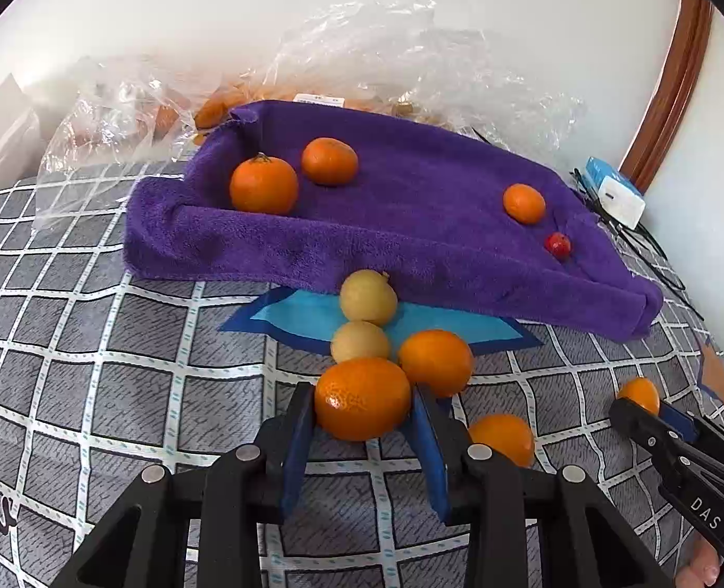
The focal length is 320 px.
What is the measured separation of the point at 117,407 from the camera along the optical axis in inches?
3.89

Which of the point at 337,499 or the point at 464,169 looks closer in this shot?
the point at 337,499

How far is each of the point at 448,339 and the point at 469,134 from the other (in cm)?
29.5

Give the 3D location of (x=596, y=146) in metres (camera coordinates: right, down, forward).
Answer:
(0.454, -0.295, 0.456)

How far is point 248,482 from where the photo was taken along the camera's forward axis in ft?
0.213

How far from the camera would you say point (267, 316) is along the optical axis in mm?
147

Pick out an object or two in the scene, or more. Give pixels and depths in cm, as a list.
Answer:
- small red fruit (557, 245): 22.8 cm
- purple terry towel (394, 197): 23.7 cm
- grey checked bedspread (105, 365): 10.8 cm

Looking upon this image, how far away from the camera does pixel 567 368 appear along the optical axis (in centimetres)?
16.3

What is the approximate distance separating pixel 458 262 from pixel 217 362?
123mm

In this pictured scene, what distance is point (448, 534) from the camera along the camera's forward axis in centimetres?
9.6

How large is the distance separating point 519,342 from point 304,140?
0.246 m

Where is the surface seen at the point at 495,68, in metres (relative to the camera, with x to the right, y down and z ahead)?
(0.178, -0.307, 0.331)

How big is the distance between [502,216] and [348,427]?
0.743 ft

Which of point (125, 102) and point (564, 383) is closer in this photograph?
point (564, 383)

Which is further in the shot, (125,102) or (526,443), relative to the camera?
(125,102)

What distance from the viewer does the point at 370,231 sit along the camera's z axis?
150 millimetres

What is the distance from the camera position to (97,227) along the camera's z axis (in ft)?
0.545

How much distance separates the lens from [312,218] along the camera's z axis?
20.0 cm
